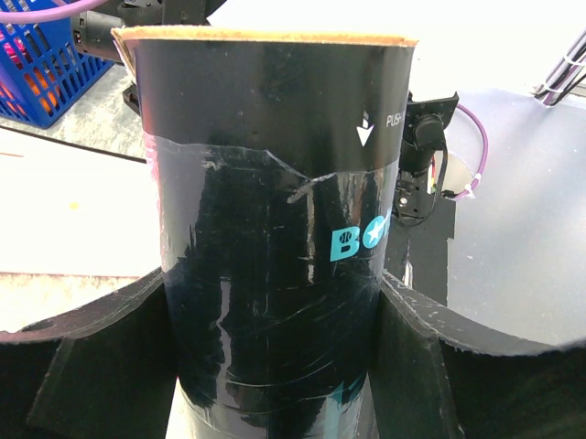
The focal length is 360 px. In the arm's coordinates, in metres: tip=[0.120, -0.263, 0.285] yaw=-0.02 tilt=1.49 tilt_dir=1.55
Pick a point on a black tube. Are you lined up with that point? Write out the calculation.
Black tube: pixel (277, 197)
Where the gripper would land if lowered straight down: (269, 383)
Error right in the picture ≈ -0.001 m
Error up in the picture ≈ -0.027 m, ignoring height (the point only appears above the landing spot because of the viewpoint)
Picture right, in the arm's axes = (cos(yaw), sin(yaw)) = (cos(-0.02), sin(-0.02)) = (1.000, -0.020)
Picture up, in the arm's axes = (-sin(yaw), cos(yaw)) = (0.020, 1.000)
Move = error right · picture right + error up · picture up = -0.001 · (1.000, -0.020) + (-0.027) · (0.020, 1.000) = (-0.002, -0.027) m
Goal = tip + move = (0.120, -0.263) + (-0.002, -0.027) = (0.118, -0.290) m
Length of the move = √((-0.002)² + (-0.027)²) = 0.027 m
Lined up (within 0.02 m)? 0.027 ≥ 0.02, so no
